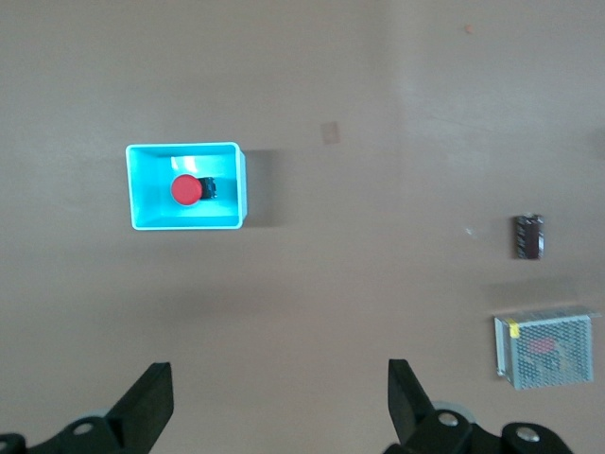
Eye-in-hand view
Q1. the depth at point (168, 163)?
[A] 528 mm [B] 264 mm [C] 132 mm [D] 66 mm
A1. [A] 528 mm

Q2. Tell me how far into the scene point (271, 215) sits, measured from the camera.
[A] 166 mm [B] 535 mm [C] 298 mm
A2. [B] 535 mm

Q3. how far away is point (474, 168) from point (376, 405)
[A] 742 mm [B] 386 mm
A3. [B] 386 mm

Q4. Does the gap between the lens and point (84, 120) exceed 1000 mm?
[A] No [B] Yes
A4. [A] No

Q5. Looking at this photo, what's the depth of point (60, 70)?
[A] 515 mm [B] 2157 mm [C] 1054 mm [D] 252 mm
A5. [A] 515 mm

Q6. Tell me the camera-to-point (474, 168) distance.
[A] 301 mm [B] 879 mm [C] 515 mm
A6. [C] 515 mm

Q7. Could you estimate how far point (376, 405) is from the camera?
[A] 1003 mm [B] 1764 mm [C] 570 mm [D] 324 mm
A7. [C] 570 mm

